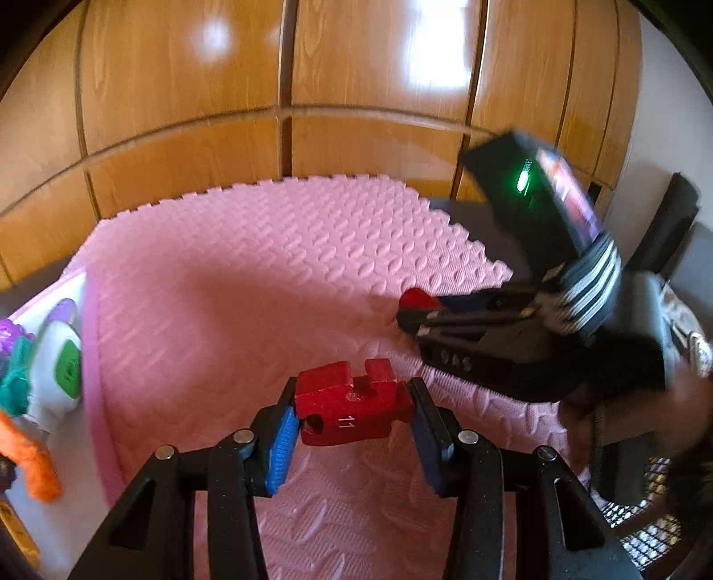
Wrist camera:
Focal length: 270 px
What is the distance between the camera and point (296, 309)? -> 22 cm from the camera.
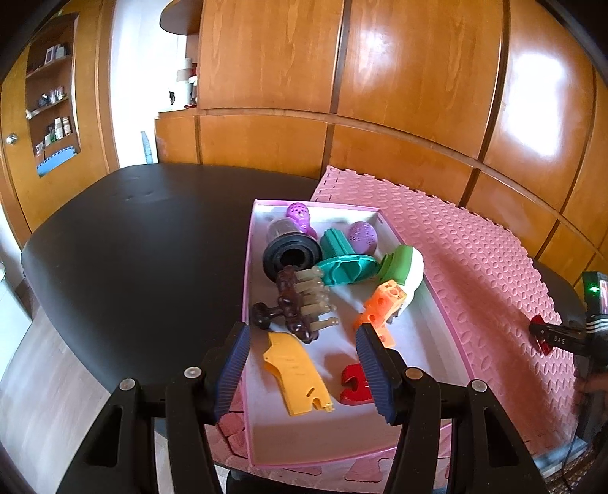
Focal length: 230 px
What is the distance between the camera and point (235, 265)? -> 30 cm from the camera.
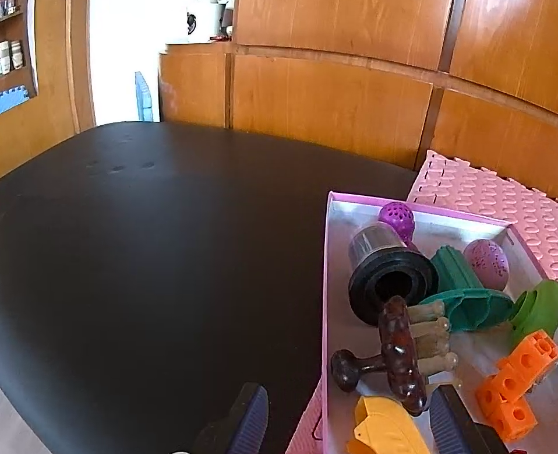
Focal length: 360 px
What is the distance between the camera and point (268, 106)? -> 66 cm from the camera.
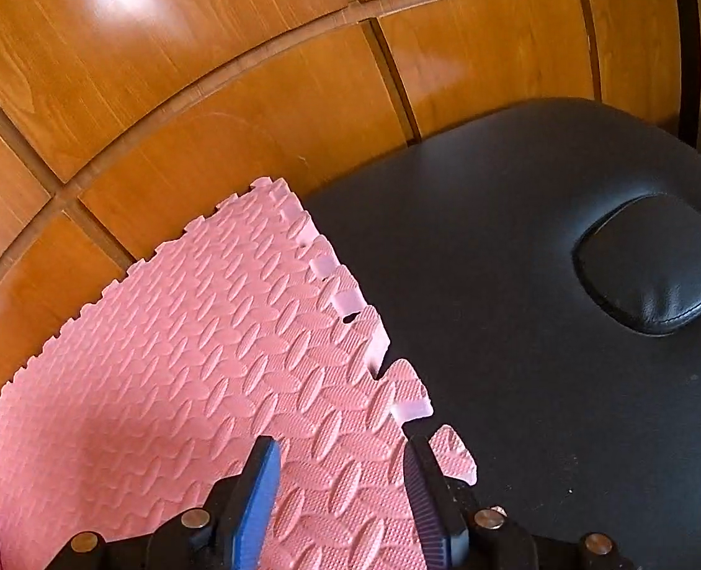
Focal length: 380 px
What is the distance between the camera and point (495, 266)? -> 25 cm from the camera.
